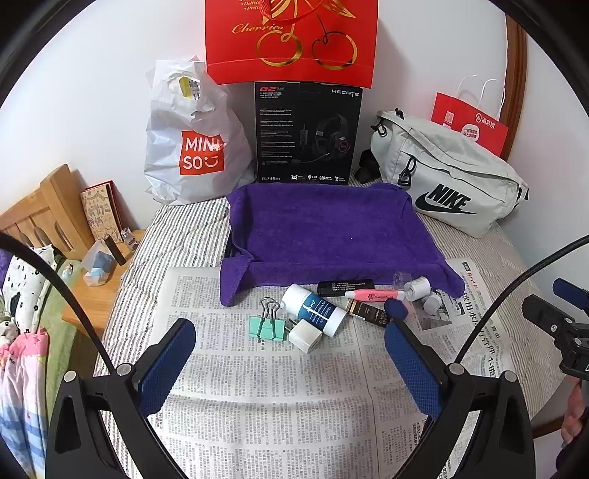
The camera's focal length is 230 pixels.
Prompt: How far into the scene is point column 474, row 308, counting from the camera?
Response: ~27.5 cm

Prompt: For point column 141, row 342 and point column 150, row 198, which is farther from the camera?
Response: Point column 150, row 198

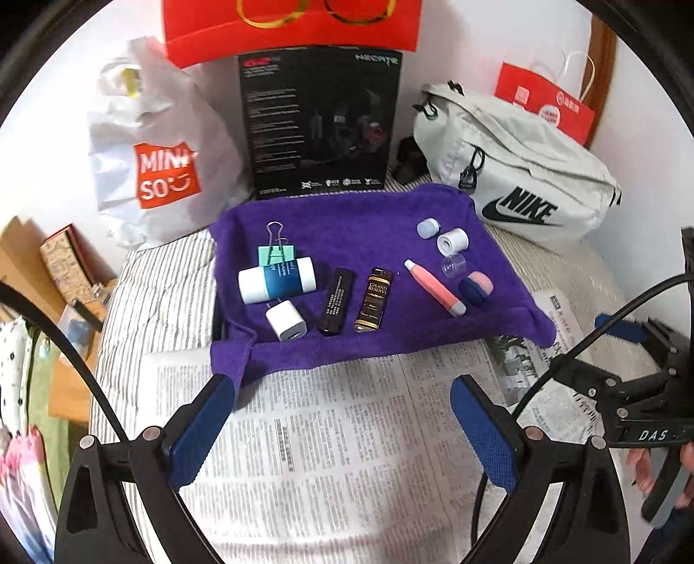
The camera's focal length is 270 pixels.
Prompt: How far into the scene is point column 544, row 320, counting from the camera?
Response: ~23.7 cm

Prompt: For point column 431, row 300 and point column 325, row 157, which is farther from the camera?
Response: Point column 325, row 157

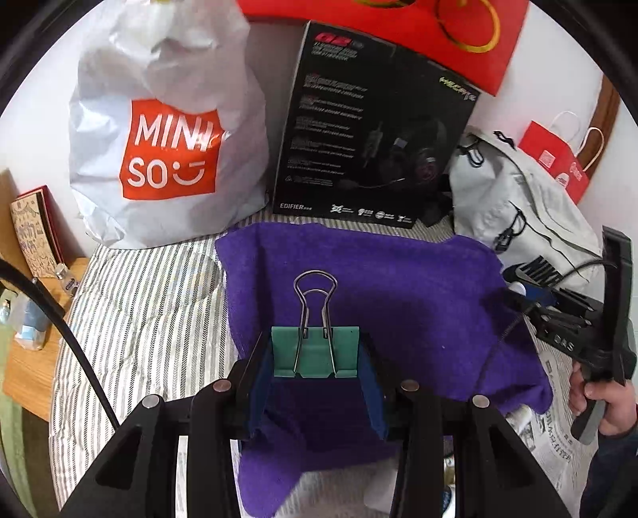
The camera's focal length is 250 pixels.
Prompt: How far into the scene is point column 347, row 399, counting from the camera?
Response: ~17.4 cm

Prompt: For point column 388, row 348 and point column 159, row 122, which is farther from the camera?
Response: Point column 388, row 348

